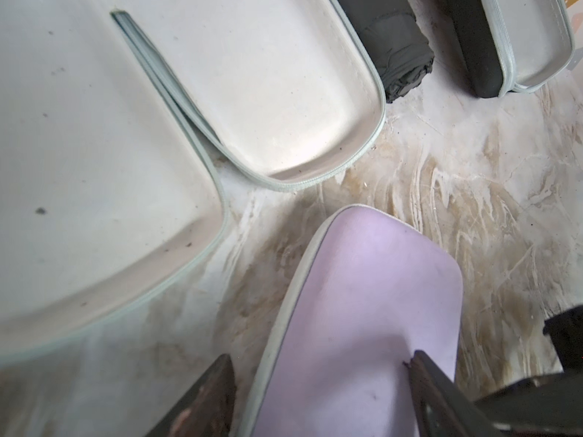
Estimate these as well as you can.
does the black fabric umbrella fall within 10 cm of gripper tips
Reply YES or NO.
NO

